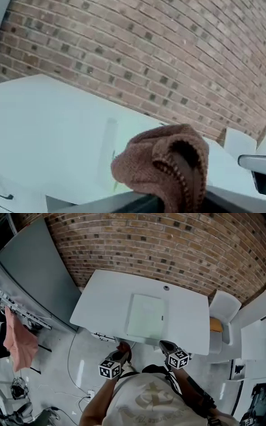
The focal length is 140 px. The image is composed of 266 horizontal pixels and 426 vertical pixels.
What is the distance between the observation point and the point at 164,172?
0.270 feet

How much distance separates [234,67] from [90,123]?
0.931 m

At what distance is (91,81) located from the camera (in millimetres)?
773

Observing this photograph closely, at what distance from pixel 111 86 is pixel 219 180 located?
0.701 m

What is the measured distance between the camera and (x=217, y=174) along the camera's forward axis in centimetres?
43.0

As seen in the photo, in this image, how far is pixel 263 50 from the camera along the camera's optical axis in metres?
0.698

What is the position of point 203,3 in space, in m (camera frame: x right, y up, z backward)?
(0.359, 0.632, -0.636)

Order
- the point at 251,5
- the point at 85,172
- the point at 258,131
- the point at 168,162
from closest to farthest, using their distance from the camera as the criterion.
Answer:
the point at 168,162
the point at 85,172
the point at 251,5
the point at 258,131

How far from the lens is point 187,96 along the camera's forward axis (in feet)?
2.648

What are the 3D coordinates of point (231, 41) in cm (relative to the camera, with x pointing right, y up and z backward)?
(60.5, 45.4, -69.7)

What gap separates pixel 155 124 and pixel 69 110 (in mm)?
434

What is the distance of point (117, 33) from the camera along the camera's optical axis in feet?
2.307

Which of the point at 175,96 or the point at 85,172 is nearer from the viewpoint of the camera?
the point at 85,172

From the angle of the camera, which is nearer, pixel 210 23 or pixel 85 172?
pixel 85 172

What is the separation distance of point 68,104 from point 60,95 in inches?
3.23

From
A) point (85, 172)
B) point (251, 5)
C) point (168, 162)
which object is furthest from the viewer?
point (251, 5)

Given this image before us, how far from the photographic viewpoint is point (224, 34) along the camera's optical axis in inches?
27.02

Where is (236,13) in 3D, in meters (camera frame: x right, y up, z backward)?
(0.618, 0.657, -0.636)

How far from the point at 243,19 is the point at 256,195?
108.0 cm

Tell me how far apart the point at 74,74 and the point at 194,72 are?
68.2 cm

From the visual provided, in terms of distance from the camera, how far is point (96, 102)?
2.327 ft

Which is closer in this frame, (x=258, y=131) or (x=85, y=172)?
(x=85, y=172)

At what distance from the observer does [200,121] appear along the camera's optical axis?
86.0cm
